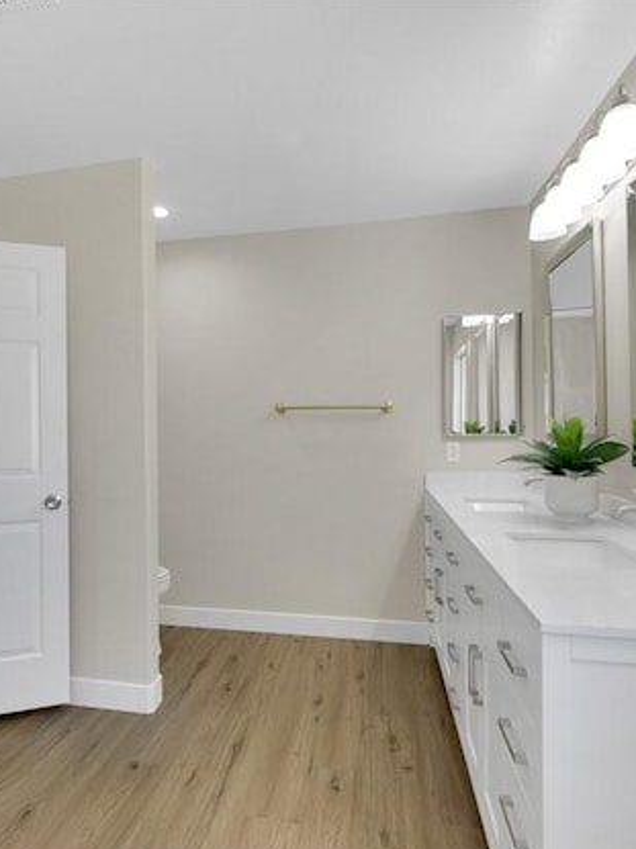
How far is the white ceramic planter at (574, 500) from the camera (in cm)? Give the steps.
Opposite edges: (544, 497), (599, 497)
Physical span ≈ 19.0 cm
Span in pixels = 599 − 544 = 55 px
Focal length ≈ 530 px
Depth = focal length × physical span ÷ span in pixels = 530 × 19.0 ÷ 55 = 183.1 cm
